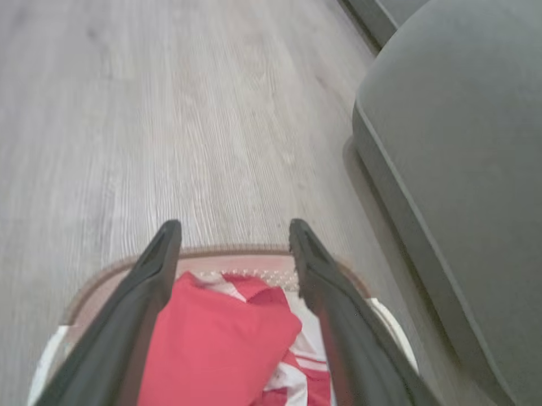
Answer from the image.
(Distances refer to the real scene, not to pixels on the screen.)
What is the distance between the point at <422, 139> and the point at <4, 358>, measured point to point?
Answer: about 60.5 cm
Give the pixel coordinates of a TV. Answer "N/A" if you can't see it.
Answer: N/A
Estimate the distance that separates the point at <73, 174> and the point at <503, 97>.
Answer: about 59.1 cm
